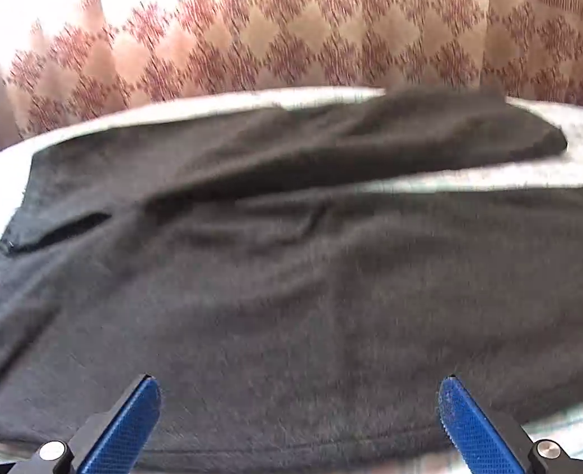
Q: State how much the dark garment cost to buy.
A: Can't tell from the photo
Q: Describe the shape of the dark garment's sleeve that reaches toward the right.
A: It is long and narrow, stretching out sideways.
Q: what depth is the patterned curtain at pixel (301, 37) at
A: roughly 726mm
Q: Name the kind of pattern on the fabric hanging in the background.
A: Repeating reddish floral motifs
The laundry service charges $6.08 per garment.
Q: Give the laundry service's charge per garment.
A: $6.08
